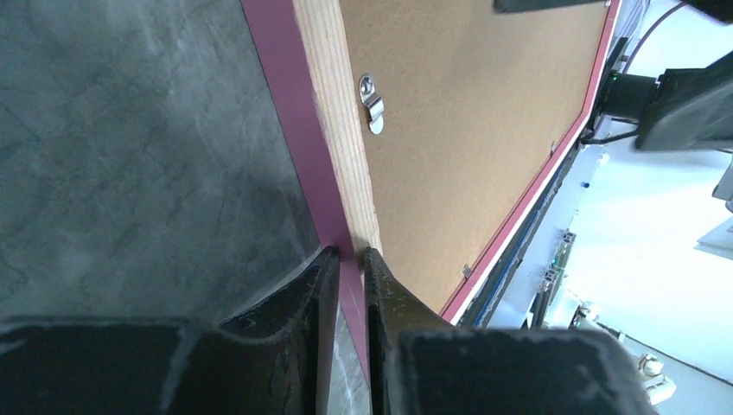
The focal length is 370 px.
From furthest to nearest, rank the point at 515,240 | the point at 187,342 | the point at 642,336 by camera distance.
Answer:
the point at 642,336
the point at 515,240
the point at 187,342

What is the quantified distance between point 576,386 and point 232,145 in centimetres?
10.0

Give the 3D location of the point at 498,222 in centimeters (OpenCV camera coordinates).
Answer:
(11.9, 1.1, 33.3)

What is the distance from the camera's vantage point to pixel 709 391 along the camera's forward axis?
7.234ft

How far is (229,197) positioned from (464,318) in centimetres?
34.4

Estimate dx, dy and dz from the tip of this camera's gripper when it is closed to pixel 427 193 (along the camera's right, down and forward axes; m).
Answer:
(0.040, -0.027, 0.053)

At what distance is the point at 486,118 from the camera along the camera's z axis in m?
0.232

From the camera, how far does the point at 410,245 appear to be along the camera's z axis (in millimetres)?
207

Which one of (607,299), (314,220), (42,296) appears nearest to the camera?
(42,296)

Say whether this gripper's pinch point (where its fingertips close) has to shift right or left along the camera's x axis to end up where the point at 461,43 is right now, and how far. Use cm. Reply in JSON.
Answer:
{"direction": "right", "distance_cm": 5.2}

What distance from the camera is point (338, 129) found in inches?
4.43

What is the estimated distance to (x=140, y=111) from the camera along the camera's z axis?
0.085 m

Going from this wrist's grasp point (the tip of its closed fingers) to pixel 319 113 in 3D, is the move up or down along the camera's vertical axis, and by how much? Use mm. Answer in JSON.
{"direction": "up", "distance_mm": 45}

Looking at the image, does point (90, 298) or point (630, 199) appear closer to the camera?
point (90, 298)

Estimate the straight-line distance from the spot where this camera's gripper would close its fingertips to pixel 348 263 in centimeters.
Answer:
0.4

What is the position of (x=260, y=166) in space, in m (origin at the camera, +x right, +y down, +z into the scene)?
(-0.033, -0.014, 0.118)

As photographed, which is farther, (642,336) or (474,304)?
(642,336)

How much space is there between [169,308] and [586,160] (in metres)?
0.848

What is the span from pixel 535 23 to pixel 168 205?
0.256m

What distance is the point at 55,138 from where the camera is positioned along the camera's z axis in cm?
7.5

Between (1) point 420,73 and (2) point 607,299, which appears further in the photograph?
(2) point 607,299

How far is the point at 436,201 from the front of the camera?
0.215 m

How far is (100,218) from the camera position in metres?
0.086

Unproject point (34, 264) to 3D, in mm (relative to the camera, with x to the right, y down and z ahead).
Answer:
(-71, 12, 79)

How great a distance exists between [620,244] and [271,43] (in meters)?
1.796

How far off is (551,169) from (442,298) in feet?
0.709

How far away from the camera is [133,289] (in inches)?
3.87
